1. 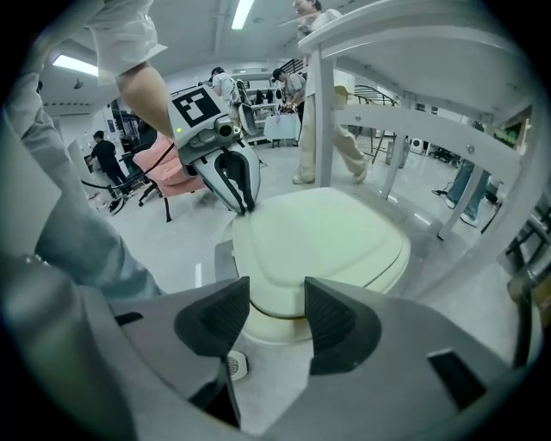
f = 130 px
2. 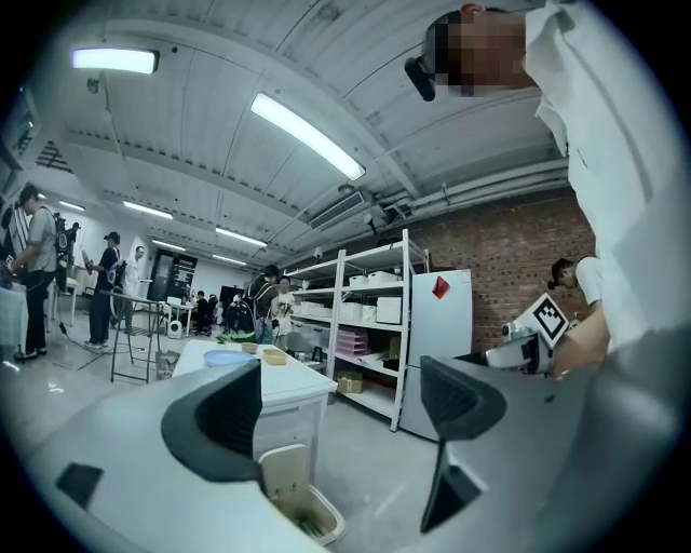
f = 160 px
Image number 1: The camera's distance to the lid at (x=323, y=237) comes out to 0.141 m.
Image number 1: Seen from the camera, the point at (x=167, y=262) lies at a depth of 0.662 m.
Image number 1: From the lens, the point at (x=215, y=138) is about 0.166 m away.
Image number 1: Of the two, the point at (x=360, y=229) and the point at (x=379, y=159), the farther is the point at (x=379, y=159).
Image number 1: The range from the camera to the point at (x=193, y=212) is 1.054 m.
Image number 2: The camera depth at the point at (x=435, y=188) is 2.044 m.
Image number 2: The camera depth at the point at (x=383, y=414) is 1.331 m.
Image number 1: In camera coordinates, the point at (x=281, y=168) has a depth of 1.620 m.
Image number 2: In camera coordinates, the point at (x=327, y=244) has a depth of 3.749 m.
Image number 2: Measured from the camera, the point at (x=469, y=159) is 1.423 m away.
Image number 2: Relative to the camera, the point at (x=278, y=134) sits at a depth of 1.455 m.
